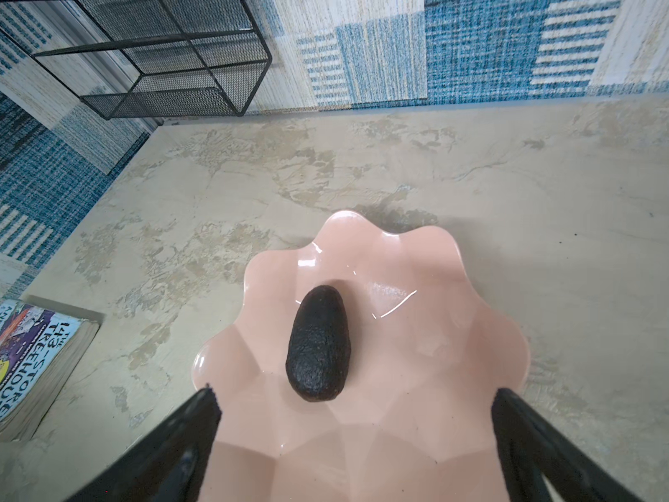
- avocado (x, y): (318, 343)
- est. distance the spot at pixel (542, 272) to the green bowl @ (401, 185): not in this picture
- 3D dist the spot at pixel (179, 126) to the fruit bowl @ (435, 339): 662 mm
